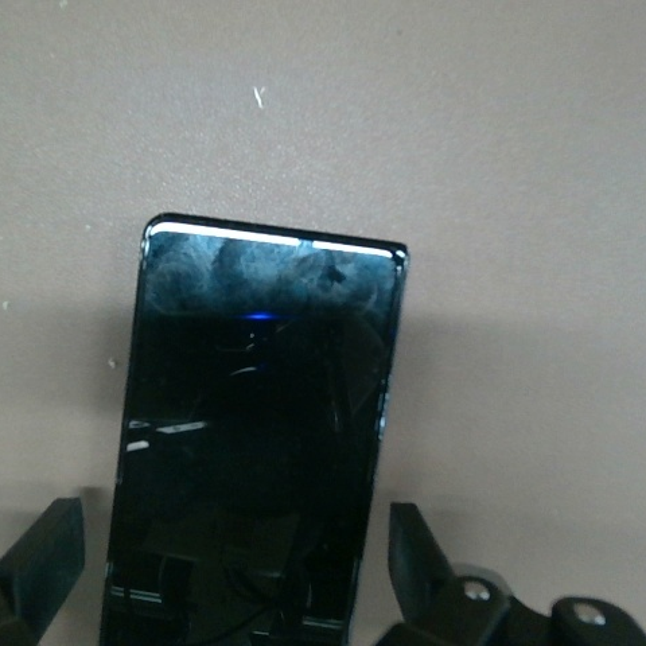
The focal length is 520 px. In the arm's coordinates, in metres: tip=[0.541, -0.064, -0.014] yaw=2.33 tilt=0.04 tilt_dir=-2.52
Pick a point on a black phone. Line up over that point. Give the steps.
Black phone: at (260, 431)
Going straight down, the gripper lands at: (240, 514)
Offset right in the picture ~ 0.007 m
Offset up in the picture ~ 0.032 m
Picture right, in the arm's axes = (cos(yaw), sin(yaw)) = (cos(2.33), sin(2.33)) = (-0.688, 0.725)
Picture up, in the arm's axes = (-sin(yaw), cos(yaw)) = (-0.725, -0.688)
Move = offset right * picture right + offset up * picture up = 0.007 * (-0.688, 0.725) + 0.032 * (-0.725, -0.688) = (-0.028, -0.017) m
New position = tip + move = (0.541, -0.064) + (-0.028, -0.017) = (0.513, -0.081) m
Distance to move = sqrt((-0.028)**2 + (-0.017)**2) = 0.033 m
Lined up before moving (within 0.02 m)? 0.033 >= 0.02, so no
